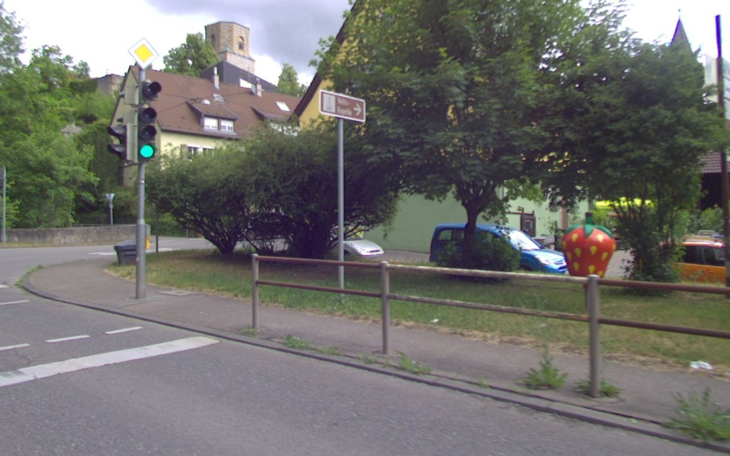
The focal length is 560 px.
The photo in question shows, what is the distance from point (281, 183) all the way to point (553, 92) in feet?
20.5

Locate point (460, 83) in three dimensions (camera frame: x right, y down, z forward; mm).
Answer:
(1656, -2444, 9756)

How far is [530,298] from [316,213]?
22.8 feet

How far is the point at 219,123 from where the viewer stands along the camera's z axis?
46743 millimetres

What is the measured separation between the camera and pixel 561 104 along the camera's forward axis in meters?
9.60

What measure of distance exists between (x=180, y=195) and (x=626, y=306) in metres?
12.4

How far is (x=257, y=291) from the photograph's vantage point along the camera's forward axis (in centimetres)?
1014

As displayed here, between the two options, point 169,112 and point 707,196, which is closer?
point 707,196

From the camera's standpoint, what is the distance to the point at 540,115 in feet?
31.5

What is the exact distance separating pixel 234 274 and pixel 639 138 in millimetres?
9257

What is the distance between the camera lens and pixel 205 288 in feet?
35.2

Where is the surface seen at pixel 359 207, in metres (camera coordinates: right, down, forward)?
(-0.15, -0.52, 14.40)

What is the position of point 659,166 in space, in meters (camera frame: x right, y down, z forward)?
(4.39, -0.89, 8.57)

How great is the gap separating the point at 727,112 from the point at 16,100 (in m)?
40.1

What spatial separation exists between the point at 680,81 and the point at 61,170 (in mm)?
32511

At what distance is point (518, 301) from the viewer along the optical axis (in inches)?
338

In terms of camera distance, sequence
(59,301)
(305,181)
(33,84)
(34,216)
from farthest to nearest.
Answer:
(33,84) → (34,216) → (305,181) → (59,301)

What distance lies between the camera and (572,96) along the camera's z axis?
9.75 meters

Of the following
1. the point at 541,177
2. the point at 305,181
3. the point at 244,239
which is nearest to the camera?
the point at 541,177

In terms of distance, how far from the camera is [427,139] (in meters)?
9.62

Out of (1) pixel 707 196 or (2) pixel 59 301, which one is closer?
(1) pixel 707 196

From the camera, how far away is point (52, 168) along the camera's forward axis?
3137cm
